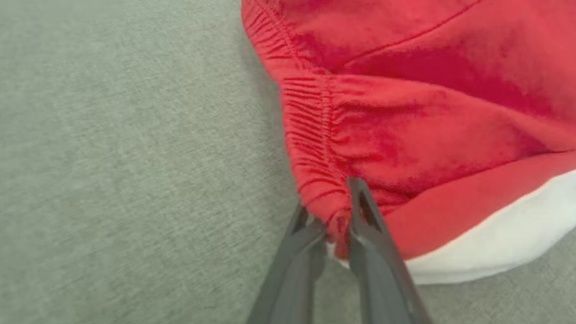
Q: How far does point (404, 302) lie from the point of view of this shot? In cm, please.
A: 5.9 cm
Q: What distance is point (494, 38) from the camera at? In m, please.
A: 0.113 m
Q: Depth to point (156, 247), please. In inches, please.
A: 4.3 in
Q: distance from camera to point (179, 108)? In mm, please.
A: 152 mm
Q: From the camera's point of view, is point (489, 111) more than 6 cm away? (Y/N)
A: Y
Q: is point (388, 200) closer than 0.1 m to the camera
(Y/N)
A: N
